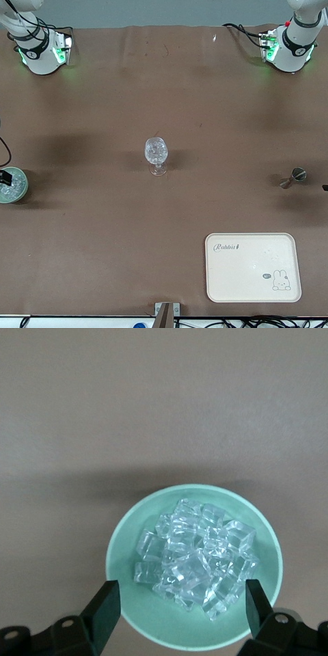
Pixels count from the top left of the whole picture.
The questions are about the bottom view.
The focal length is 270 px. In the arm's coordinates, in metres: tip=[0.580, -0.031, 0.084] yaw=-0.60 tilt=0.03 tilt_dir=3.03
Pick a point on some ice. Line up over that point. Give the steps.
Ice: pixel (197, 560)
Going straight down, the gripper lands at: (189, 547)
Error right in the image ≈ 0.006 m
Error up in the image ≈ -0.013 m
Image right, in the arm's axes = (cos(yaw), sin(yaw)) = (cos(-0.60), sin(-0.60)) = (0.825, -0.565)
Image up, in the arm's axes = (-sin(yaw), cos(yaw)) = (0.565, 0.825)
Move = error right · image right + error up · image up = 0.006 · (0.825, -0.565) + (-0.013) · (0.565, 0.825) = (-0.002, -0.014) m
Goal = tip + move = (0.580, -0.031) + (-0.002, -0.014) = (0.578, -0.045) m
Distance to move = √((-0.002)² + (-0.014)²) = 0.014 m
Lined up to begin with (within 0.02 m)? 0.014 < 0.02, so yes
